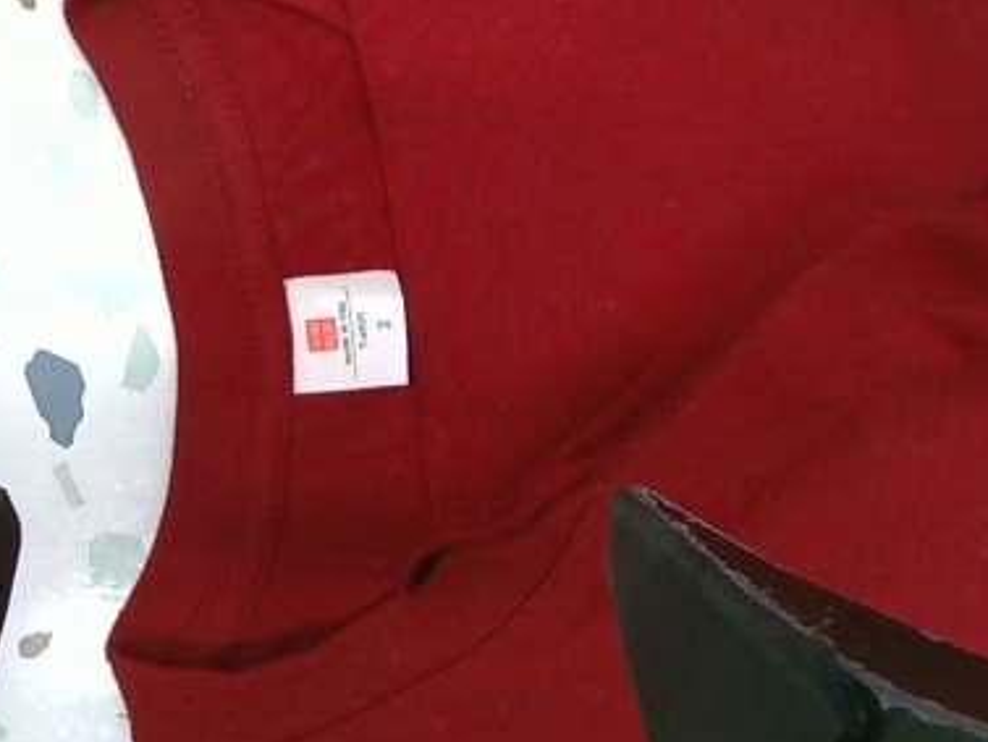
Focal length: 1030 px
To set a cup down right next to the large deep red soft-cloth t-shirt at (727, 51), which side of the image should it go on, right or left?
Right.
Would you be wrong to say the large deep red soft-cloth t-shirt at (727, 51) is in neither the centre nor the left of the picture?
No.
